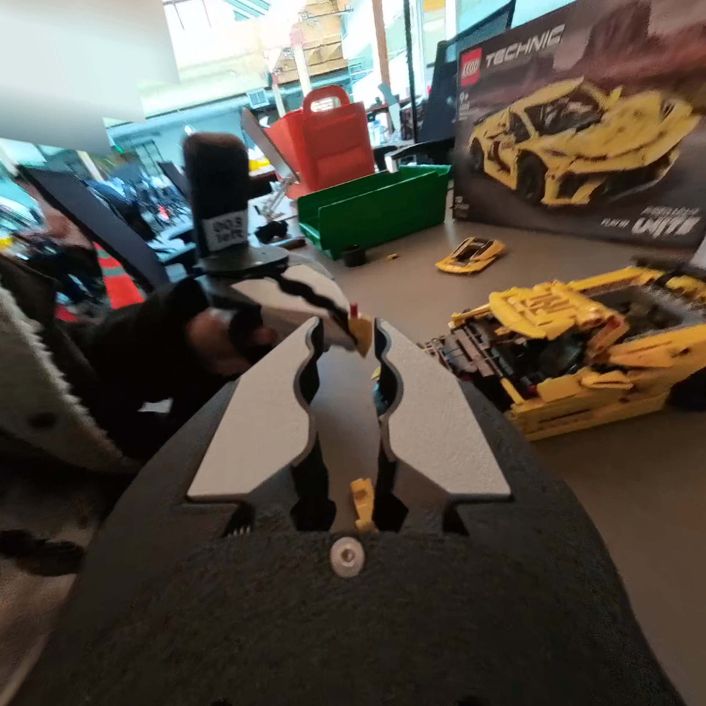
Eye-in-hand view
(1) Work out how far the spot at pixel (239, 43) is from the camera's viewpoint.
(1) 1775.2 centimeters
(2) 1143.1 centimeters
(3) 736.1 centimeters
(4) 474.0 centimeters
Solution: 4
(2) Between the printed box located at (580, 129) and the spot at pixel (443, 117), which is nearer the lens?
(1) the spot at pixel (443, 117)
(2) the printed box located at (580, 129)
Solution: 2
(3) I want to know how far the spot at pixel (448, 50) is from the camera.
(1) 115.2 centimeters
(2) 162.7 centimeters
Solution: 1
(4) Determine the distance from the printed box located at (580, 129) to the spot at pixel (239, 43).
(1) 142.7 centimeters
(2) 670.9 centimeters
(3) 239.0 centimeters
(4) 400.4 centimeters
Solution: 2
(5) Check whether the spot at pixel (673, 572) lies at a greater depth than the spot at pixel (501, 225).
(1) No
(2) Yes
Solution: 1
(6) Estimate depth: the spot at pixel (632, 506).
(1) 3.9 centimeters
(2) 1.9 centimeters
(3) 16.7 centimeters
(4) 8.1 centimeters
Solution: 3
